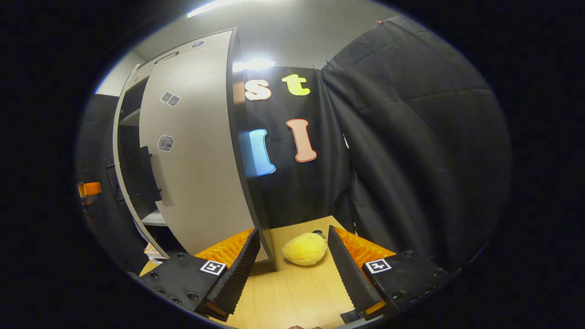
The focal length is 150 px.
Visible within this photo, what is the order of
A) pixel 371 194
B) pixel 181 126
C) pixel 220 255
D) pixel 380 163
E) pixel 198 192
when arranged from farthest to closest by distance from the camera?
1. pixel 371 194
2. pixel 380 163
3. pixel 198 192
4. pixel 181 126
5. pixel 220 255

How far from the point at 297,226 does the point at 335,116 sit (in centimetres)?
94.3

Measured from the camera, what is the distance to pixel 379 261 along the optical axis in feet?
0.210

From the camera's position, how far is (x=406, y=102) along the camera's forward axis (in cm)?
44.1

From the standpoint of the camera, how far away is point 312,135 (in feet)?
3.208

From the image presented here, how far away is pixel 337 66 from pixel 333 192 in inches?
42.51

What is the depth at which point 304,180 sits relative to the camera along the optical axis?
0.950m

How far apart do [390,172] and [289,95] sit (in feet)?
2.925

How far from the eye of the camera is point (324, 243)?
1.874 ft

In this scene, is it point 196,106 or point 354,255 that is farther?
point 196,106

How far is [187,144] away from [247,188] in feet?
0.635

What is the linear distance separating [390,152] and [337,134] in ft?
1.470

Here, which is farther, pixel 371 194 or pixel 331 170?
pixel 331 170

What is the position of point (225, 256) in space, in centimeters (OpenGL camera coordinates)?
(-5.1, -7.6, -8.2)

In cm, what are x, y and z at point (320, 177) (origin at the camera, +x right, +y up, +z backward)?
(19.9, -7.4, -101.5)

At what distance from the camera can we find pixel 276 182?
0.875m

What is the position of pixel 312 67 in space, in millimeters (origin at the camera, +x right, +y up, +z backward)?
(195, 1117, -1104)

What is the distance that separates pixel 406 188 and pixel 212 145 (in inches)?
33.07

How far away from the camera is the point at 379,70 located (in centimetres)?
49.2

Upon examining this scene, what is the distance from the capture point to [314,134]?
987 mm

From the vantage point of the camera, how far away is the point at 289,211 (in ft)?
3.061

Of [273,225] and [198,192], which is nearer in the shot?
[198,192]

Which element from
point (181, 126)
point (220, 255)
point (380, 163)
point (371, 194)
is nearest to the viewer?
point (220, 255)
